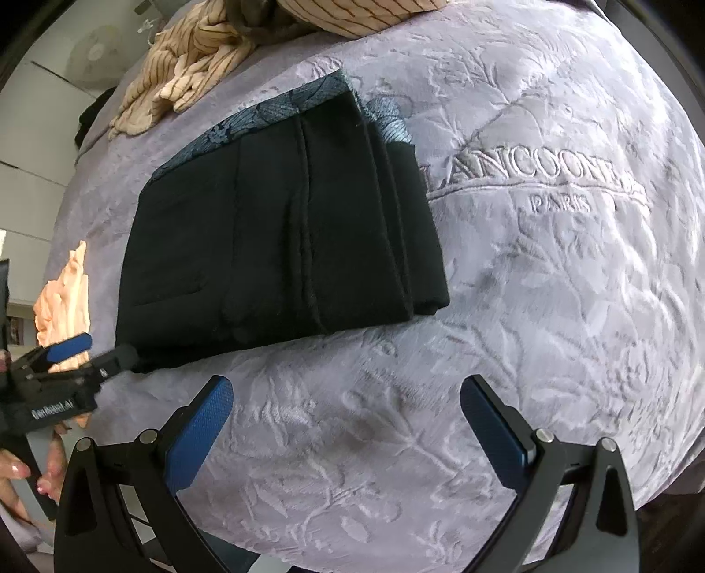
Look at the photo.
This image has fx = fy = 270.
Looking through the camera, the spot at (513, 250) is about 0.148 m away.
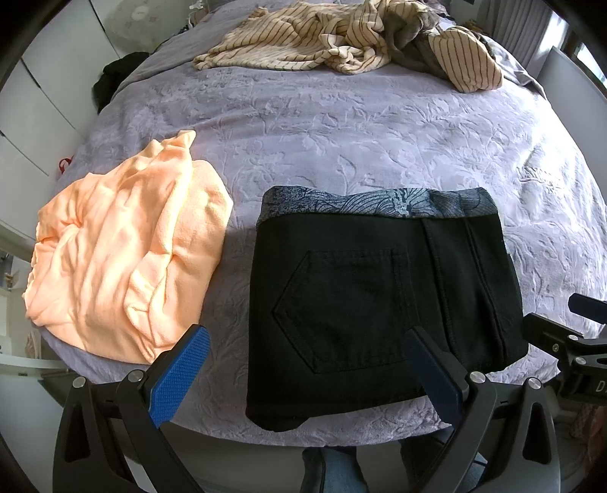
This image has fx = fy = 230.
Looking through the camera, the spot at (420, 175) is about 0.271 m away.
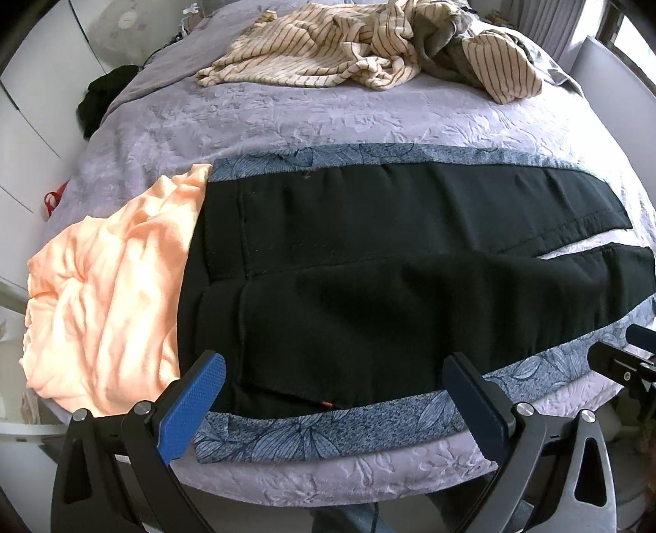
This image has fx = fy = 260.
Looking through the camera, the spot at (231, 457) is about 0.168 m away.
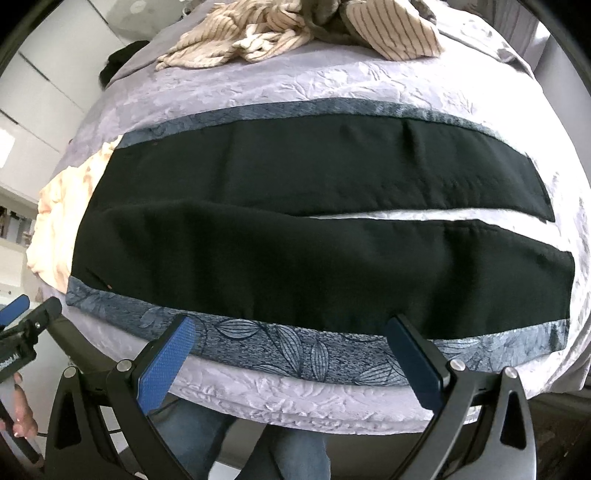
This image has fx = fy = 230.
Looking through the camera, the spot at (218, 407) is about 0.220 m away.
